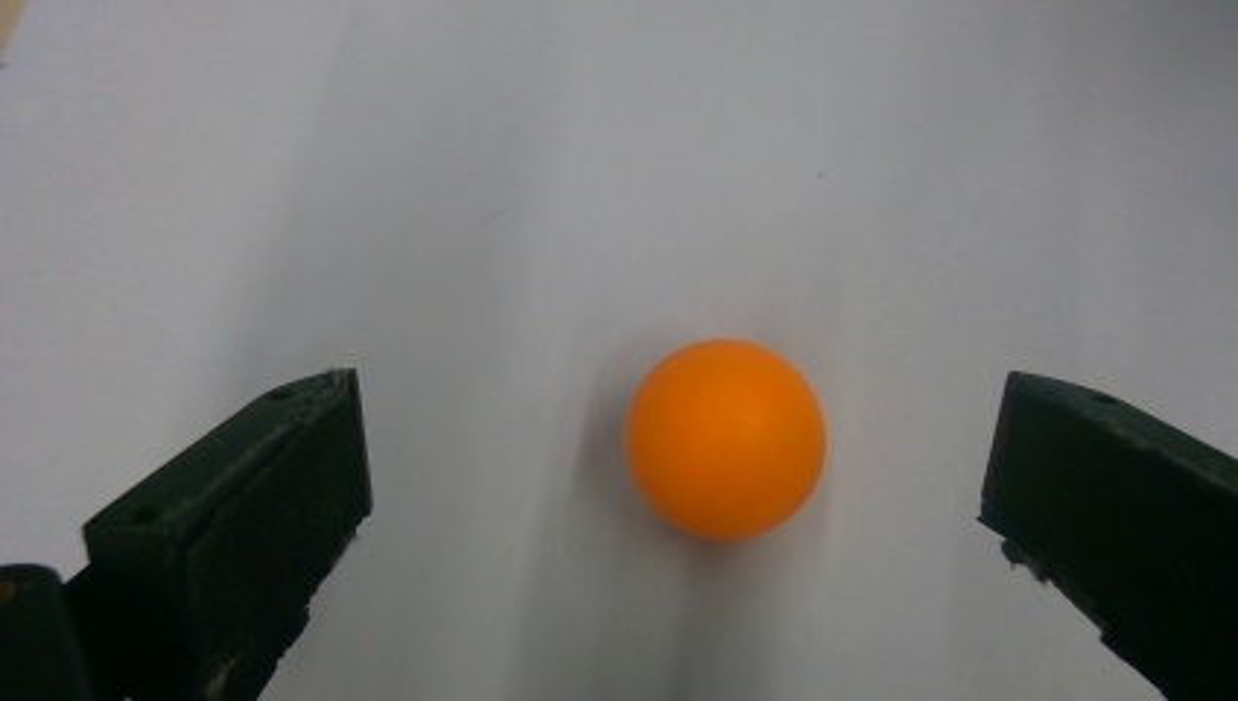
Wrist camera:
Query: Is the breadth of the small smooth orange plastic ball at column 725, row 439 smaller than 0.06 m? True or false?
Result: True
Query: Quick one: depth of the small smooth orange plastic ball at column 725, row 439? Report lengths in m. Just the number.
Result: 0.11
